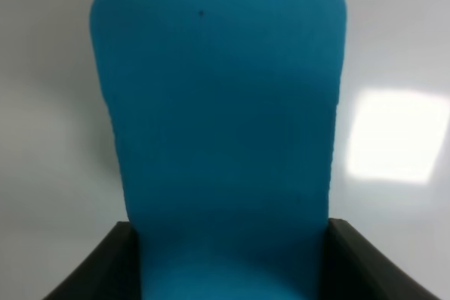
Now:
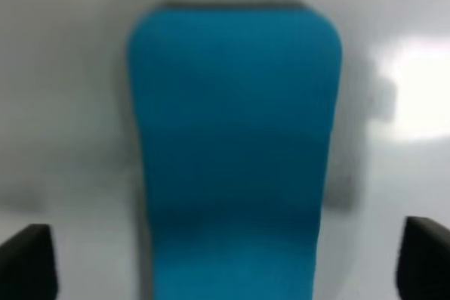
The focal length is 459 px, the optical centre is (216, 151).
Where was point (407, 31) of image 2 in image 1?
out of view
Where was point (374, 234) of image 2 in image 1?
out of view
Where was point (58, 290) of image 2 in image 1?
on the gripper
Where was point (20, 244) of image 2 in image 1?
on the gripper
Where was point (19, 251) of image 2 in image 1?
on the gripper
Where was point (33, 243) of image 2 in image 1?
on the gripper
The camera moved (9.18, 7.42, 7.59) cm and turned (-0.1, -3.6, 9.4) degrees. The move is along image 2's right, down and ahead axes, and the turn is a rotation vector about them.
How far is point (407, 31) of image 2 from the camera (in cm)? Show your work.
Same point in image 1: out of view, so can't triangulate
Estimated depth ≈ 13.5 cm
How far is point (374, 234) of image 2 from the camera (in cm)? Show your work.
Same point in image 1: out of view, so can't triangulate
Estimated depth ≈ 16.3 cm
